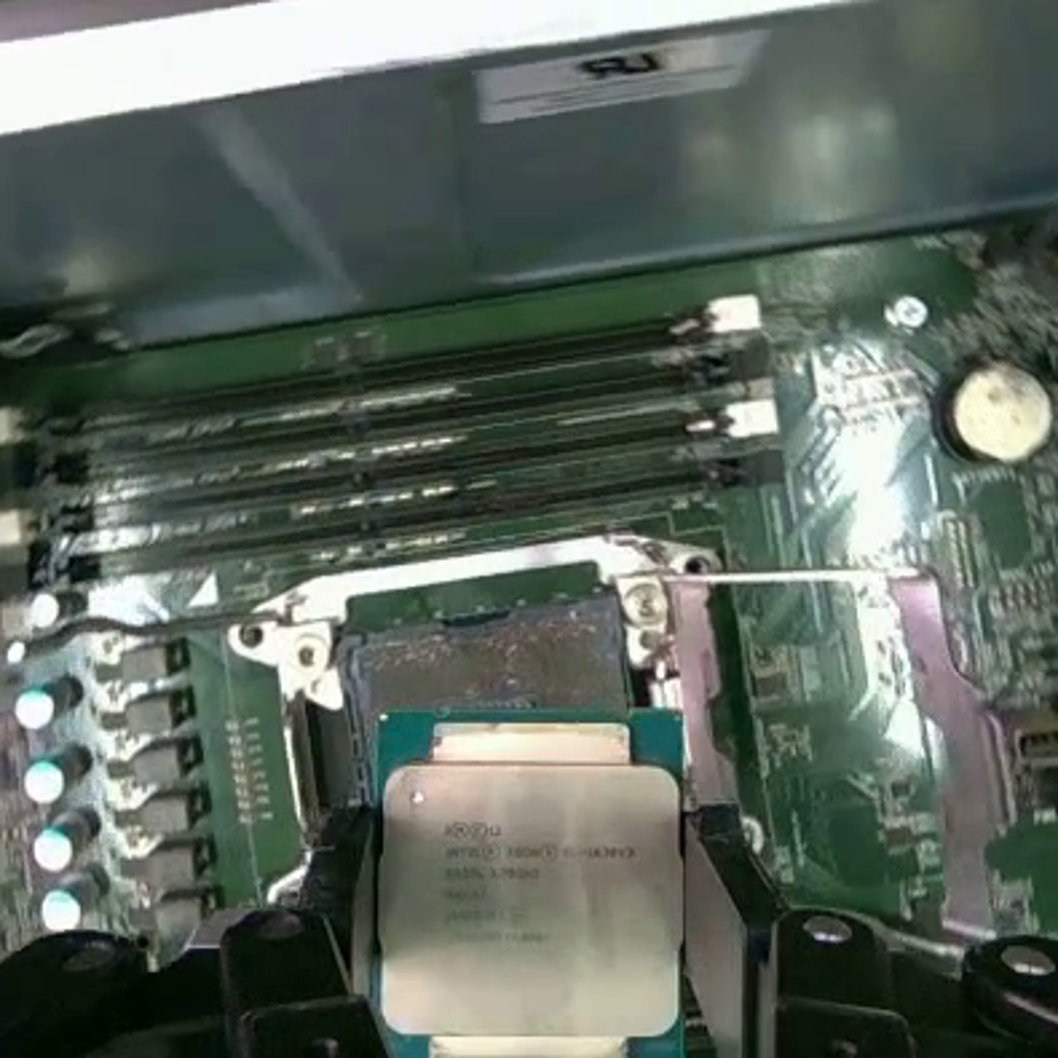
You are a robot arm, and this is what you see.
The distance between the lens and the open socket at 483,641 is 21.9 cm.
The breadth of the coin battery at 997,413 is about 2.3 cm.
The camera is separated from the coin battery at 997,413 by 21.6 cm.
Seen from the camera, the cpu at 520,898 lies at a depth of 15.0 cm.
